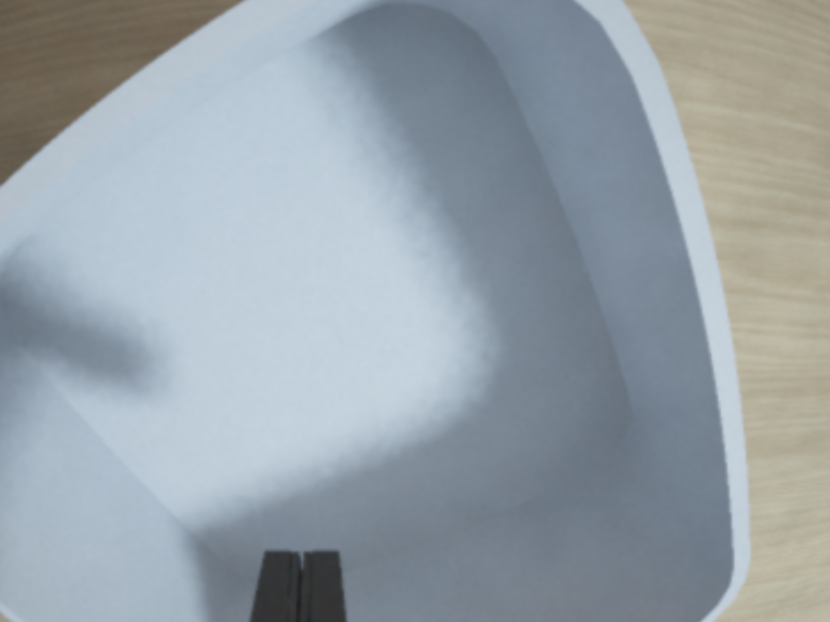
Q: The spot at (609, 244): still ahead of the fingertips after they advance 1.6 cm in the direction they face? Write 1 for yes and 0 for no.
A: 1
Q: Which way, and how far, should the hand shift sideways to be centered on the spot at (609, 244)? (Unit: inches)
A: It's 2.9 in right.
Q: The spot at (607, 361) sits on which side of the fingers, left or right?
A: Going by the photo, right.
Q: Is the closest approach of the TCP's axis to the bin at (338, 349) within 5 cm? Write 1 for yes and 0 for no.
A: 1
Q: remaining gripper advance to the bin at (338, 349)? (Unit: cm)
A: 6.5 cm from the fingertips.
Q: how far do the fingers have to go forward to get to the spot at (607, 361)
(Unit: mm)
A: I'd say 64 mm.
